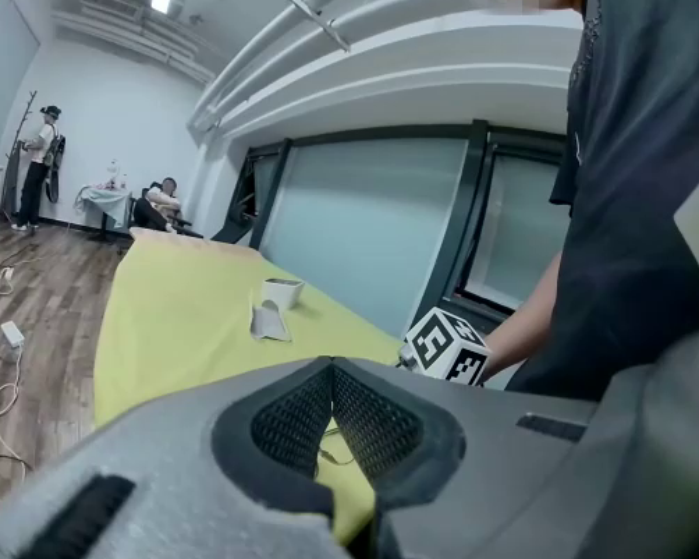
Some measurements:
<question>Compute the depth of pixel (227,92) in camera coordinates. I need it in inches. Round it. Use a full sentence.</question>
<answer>The estimated depth of pixel (227,92) from the camera is 58 in.</answer>
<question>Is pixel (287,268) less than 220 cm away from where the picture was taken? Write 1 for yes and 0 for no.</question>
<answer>1</answer>
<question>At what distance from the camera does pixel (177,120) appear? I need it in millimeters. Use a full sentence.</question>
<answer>The distance from the camera to pixel (177,120) is 1923 mm.</answer>
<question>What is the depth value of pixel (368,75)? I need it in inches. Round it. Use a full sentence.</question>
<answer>The range from the camera to pixel (368,75) is 36 in.</answer>
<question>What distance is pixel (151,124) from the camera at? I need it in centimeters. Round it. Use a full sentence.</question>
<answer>The camera sees pixel (151,124) at a depth of 167 cm.</answer>
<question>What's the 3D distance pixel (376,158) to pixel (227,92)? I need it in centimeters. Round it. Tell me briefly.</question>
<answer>Straight-line distance, pixel (376,158) to pixel (227,92): 184 cm.</answer>
